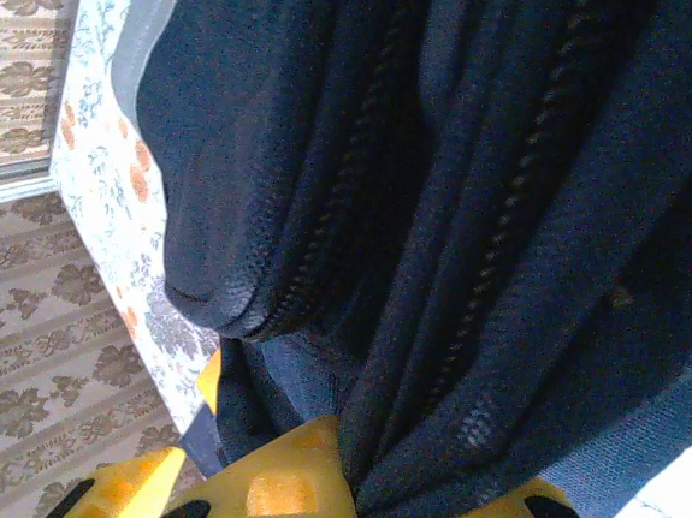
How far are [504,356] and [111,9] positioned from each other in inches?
17.95

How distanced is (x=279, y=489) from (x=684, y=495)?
0.206 metres

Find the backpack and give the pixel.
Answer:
(453,216)

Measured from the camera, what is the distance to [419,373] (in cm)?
6.7

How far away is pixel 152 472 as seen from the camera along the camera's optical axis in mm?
210

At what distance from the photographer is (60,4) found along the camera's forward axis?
0.483 meters

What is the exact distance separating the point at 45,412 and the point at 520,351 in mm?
778

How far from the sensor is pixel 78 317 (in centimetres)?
72.5

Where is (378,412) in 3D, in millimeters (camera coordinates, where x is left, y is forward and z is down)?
(-5, 70, 23)

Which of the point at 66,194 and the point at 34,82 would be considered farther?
the point at 66,194

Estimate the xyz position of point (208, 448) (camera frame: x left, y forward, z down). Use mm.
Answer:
(162, 554, 224)

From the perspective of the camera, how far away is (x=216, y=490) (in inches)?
2.56

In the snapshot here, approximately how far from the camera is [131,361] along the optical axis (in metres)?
0.747

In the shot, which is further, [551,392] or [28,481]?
[28,481]

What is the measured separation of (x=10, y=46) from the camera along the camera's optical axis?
505 millimetres

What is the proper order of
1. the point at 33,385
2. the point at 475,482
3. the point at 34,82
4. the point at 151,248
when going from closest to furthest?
the point at 475,482
the point at 151,248
the point at 34,82
the point at 33,385

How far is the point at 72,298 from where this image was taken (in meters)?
0.728

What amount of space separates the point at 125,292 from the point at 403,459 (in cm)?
64.4
